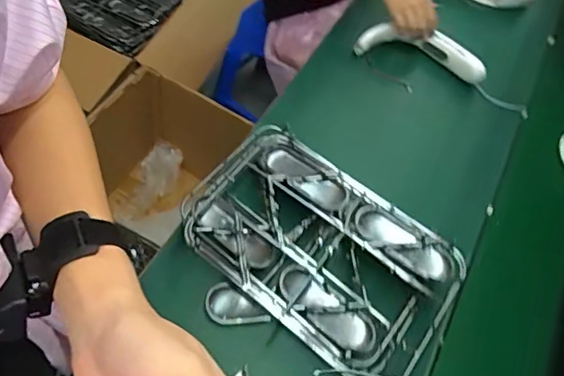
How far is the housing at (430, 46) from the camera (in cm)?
99.1
